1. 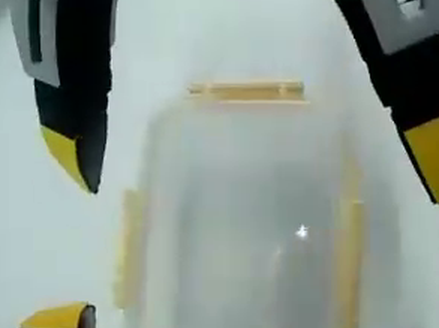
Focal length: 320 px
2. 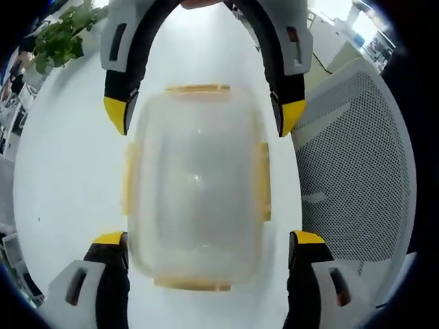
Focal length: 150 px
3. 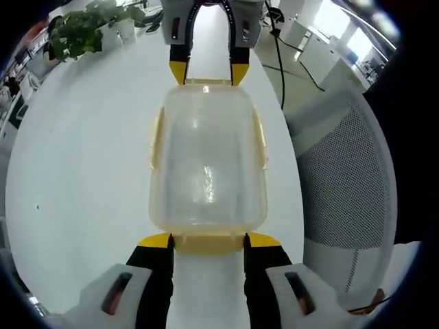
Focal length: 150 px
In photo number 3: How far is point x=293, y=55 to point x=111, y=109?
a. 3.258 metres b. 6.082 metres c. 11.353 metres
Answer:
a
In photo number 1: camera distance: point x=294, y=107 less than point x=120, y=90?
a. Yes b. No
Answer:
a
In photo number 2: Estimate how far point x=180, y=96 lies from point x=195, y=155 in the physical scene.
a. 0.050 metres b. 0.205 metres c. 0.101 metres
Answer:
c
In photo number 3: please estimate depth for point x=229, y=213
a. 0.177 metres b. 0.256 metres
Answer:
a
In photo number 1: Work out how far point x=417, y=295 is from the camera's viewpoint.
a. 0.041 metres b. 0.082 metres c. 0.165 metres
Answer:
c
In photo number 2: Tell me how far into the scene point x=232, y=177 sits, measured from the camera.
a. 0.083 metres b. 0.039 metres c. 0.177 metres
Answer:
c
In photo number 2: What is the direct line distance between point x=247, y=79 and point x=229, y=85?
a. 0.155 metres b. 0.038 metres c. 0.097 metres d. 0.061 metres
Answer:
b
